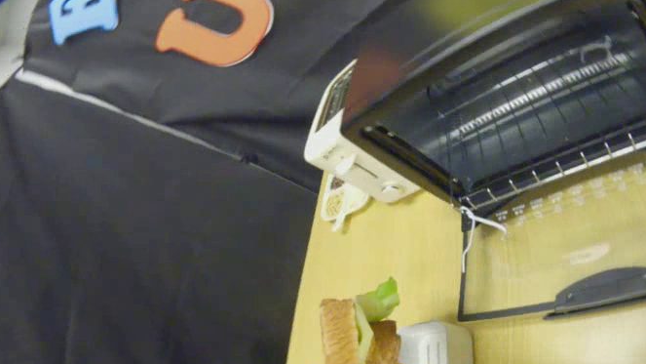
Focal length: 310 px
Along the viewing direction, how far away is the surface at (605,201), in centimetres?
Approx. 20.2 centimetres
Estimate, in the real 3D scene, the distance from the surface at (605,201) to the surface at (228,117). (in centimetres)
Approx. 85.7 centimetres
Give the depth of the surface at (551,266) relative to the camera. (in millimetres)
Approx. 223 millimetres
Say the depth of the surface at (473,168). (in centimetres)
Approx. 30.6 centimetres
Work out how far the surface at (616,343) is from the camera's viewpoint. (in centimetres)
Approx. 13.0 centimetres
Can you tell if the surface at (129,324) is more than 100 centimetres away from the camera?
No
